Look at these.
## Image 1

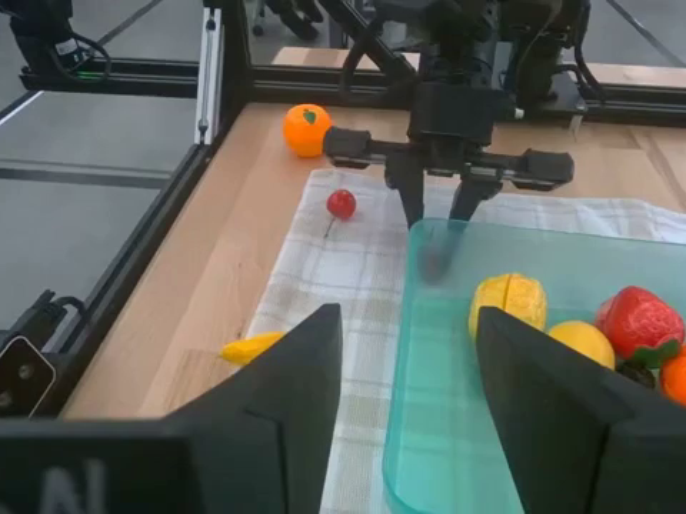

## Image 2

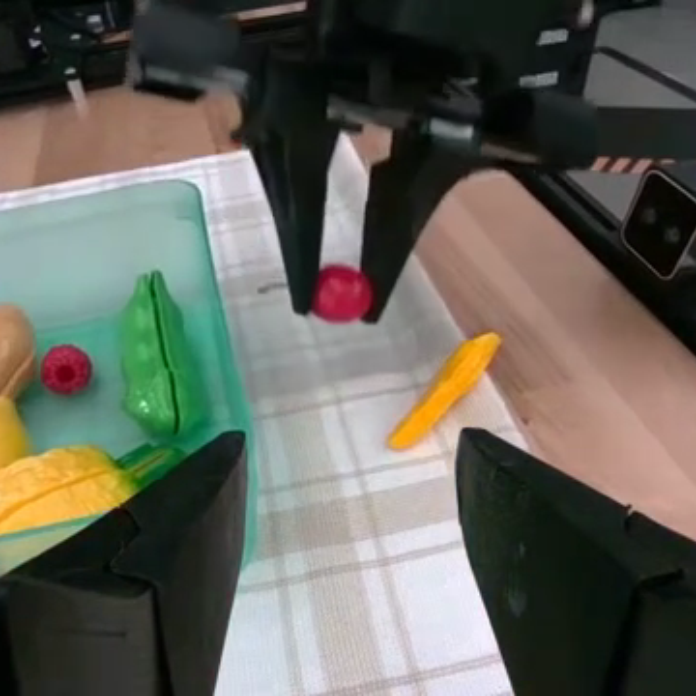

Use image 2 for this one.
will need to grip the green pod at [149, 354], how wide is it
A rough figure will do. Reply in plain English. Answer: My estimate is 3 centimeters.
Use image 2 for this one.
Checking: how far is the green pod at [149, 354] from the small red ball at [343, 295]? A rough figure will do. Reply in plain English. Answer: roughly 8 centimeters
